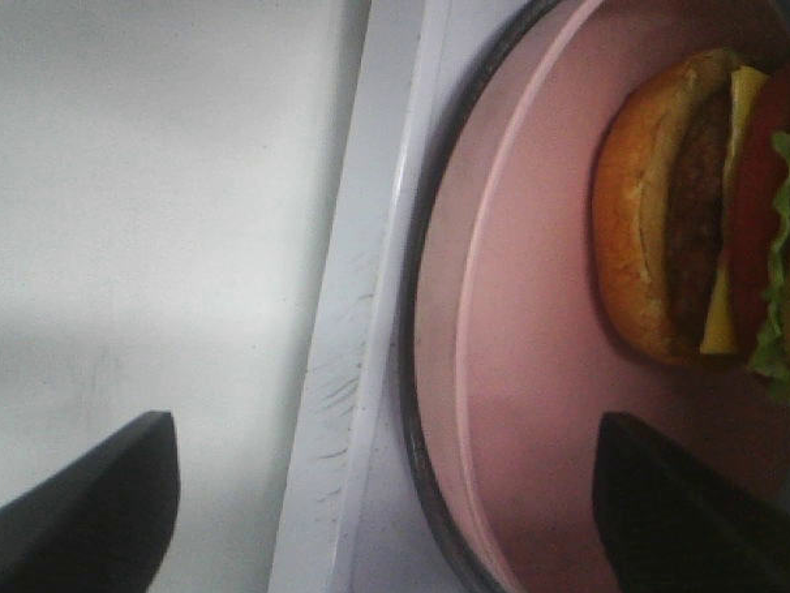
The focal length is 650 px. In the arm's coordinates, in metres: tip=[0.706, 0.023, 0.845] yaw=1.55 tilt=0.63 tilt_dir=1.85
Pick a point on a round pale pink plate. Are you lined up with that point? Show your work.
Round pale pink plate: pixel (519, 391)
Spot straight below the gripper: (206, 343)
Offset right in the image ~ 0.079 m
Offset up in the image ~ -0.015 m
Image right, in the arm's axes = (cos(yaw), sin(yaw)) = (cos(1.55), sin(1.55)) = (0.021, 1.000)
Image up, in the arm's axes = (-sin(yaw), cos(yaw)) = (-1.000, 0.021)
Move = offset right * image right + offset up * image up = 0.079 * (0.021, 1.000) + (-0.015) * (-1.000, 0.021) = (0.017, 0.079) m
Target = tip + move = (0.706, 0.023) + (0.017, 0.079) = (0.723, 0.102) m
Distance to move = sqrt(0.017**2 + 0.079**2) = 0.081 m
Lined up (within 0.02 m)? 0.081 >= 0.02, so no
